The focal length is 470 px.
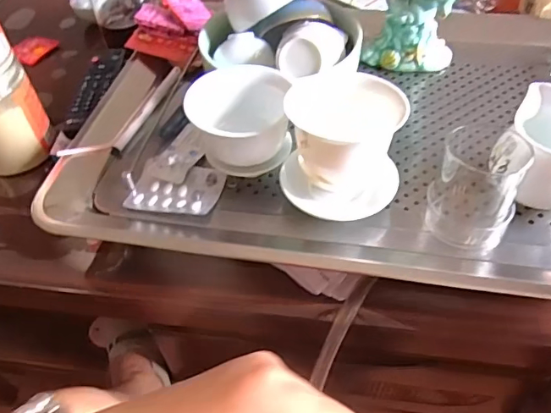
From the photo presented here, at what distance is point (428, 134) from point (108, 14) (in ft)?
1.471

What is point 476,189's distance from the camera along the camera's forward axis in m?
0.407

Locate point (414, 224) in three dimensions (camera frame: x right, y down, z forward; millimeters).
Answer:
(119, 16, 408)

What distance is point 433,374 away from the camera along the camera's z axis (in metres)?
0.590

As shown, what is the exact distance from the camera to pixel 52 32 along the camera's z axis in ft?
2.346

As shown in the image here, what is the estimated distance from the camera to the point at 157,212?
1.347 feet

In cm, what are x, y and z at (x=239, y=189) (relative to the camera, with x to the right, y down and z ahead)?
(-3.2, -1.5, 42.5)

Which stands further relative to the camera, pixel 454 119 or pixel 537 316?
pixel 454 119

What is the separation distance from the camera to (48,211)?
410mm

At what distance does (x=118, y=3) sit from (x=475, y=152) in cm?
49.9

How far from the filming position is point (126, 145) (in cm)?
46.8

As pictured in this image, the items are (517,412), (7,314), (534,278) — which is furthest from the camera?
(7,314)

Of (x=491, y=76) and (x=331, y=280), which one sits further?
(x=491, y=76)

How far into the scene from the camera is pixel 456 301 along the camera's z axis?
0.402 metres

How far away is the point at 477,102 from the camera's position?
491mm

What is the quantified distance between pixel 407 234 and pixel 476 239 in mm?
61

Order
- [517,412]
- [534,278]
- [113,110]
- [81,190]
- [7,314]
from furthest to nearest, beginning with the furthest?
[7,314]
[517,412]
[113,110]
[81,190]
[534,278]

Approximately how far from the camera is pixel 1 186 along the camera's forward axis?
52.8cm

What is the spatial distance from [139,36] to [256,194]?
0.892ft

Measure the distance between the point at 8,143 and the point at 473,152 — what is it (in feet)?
1.531

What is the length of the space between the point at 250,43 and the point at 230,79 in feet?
0.336

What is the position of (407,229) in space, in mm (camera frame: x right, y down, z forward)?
(114, 20, 412)

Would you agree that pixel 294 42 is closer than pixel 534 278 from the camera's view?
No
